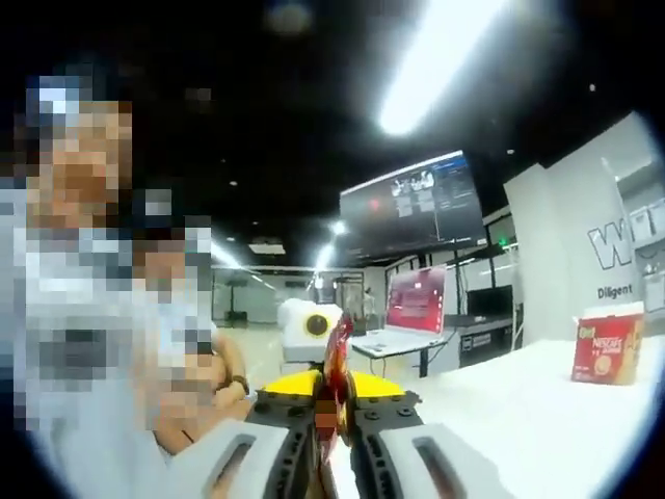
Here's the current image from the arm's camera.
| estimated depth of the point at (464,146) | 1.80 meters |
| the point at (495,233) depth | 3.01 meters |
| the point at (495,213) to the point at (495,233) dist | 0.35 meters |
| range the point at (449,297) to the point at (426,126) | 3.46 meters |
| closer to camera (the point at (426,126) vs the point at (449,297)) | The point at (426,126) |
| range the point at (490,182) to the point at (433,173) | 2.47 meters |
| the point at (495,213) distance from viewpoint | 2.88 meters |
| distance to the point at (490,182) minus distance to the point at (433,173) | 1.55 meters |
